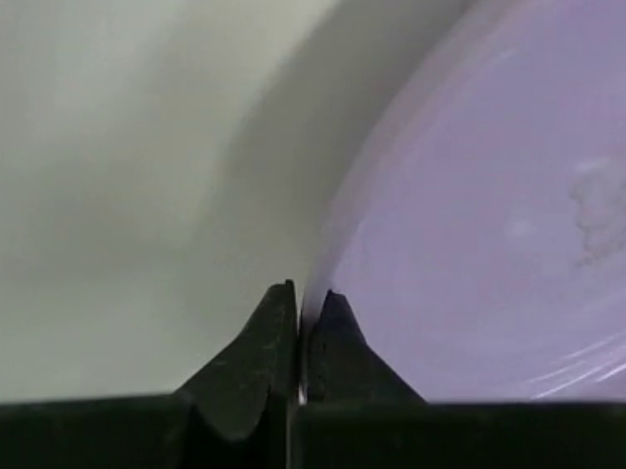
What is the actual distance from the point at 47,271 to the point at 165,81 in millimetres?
61

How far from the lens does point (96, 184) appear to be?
0.500ft

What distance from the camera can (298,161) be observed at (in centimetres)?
15.9

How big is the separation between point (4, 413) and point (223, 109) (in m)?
0.117

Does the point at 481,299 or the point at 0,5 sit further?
the point at 481,299

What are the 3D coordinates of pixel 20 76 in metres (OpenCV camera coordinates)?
(-0.059, -0.032, 0.132)

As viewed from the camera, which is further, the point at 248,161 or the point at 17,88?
the point at 248,161

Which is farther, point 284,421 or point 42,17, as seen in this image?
point 42,17

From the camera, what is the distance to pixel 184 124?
14.6 cm

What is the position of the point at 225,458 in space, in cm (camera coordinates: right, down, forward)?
(-0.6, 1.5, 4.4)

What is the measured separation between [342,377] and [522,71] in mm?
88

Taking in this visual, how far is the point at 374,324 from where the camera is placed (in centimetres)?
17.6

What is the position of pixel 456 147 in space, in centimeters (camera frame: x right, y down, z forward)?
(3.4, -2.0, 15.1)

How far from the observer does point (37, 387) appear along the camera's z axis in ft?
0.636

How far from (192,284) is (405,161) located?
0.227 feet

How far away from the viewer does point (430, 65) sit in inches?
5.65

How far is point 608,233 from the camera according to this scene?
0.182 meters

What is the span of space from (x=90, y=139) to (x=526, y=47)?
0.321ft

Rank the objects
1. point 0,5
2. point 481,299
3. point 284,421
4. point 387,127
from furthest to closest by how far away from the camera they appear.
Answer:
1. point 481,299
2. point 387,127
3. point 0,5
4. point 284,421

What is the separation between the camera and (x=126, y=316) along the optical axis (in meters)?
0.182

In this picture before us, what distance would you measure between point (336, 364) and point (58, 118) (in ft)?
0.276

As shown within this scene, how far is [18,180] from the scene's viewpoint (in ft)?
0.485

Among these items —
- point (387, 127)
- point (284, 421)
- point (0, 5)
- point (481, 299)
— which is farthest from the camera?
point (481, 299)
